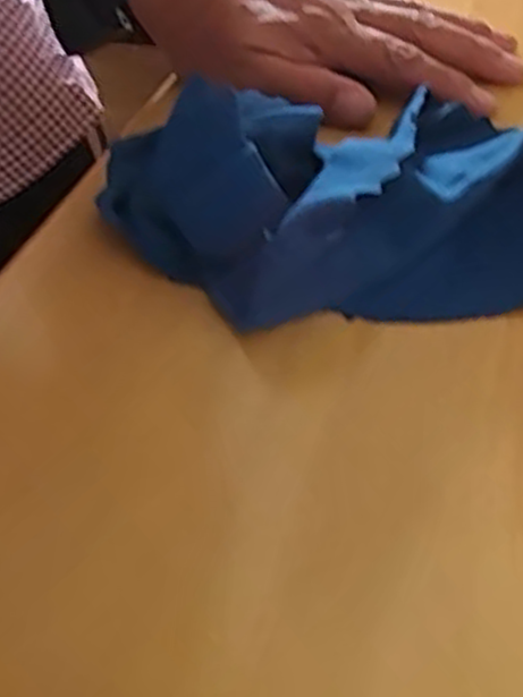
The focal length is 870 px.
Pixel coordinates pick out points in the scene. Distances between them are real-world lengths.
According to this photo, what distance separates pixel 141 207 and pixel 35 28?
9.47 inches

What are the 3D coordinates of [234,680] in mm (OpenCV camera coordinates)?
(-5, 74, 216)

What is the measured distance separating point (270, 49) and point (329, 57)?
2.6 cm

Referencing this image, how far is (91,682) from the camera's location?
0.718 feet

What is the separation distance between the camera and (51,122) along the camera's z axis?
506 mm

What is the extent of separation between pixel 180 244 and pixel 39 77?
0.24 metres

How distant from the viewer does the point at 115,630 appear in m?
0.23

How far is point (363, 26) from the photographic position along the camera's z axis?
37.0 centimetres

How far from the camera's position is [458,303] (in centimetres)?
28.5

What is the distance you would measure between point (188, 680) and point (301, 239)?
0.401 feet

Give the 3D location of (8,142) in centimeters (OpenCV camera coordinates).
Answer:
(-14.1, -11.7, 50.0)

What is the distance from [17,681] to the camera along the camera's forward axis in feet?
0.73

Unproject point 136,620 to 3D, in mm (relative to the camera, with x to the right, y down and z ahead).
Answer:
(-28, 63, 228)

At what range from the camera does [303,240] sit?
269 millimetres

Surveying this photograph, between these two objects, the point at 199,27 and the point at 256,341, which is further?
the point at 199,27

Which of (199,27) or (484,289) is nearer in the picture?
(484,289)

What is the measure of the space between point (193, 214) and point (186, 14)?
13.0cm

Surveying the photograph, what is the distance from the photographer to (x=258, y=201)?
11.58 inches

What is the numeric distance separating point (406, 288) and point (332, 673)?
12.3cm

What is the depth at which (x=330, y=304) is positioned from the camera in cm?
28.9
